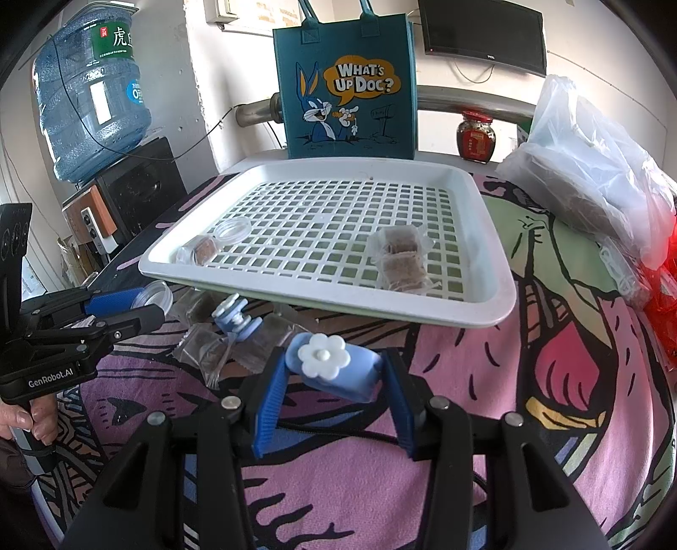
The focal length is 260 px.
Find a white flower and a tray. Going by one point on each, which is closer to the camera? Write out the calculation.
White flower: pixel (323, 356), depth ≈ 10.6 cm
Tray: pixel (313, 213), depth ≈ 26.7 cm
Compare the depths: 10.6 < 26.7
Closer to the camera: white flower
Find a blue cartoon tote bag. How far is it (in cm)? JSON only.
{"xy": [346, 77], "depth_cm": 35.9}
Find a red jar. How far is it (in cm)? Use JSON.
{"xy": [476, 136], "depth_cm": 37.9}
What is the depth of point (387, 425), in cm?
12.0
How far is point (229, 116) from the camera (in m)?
0.490
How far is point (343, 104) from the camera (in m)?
0.396
